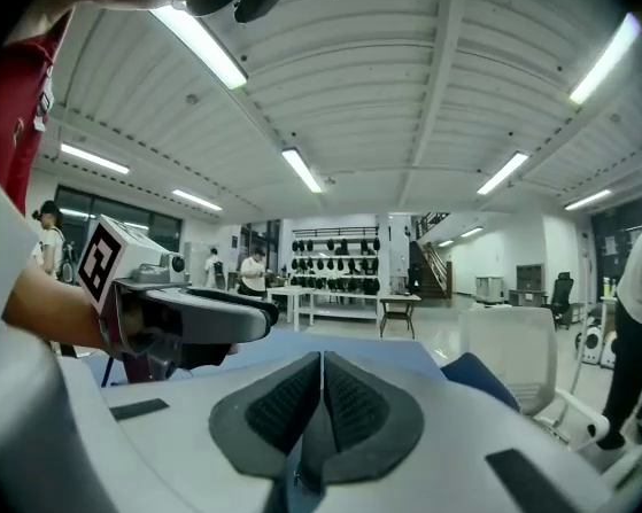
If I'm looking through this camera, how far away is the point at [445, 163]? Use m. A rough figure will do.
Maybe 2.37 m.
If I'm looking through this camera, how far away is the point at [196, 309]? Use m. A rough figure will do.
Maybe 0.10 m.
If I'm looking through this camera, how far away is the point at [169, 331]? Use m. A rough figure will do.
Maybe 0.09 m.
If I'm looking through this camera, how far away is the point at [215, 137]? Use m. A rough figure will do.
Maybe 2.06 m.
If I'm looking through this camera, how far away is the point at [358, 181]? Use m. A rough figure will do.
Maybe 3.43 m.
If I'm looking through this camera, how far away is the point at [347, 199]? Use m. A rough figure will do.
Maybe 4.29 m.
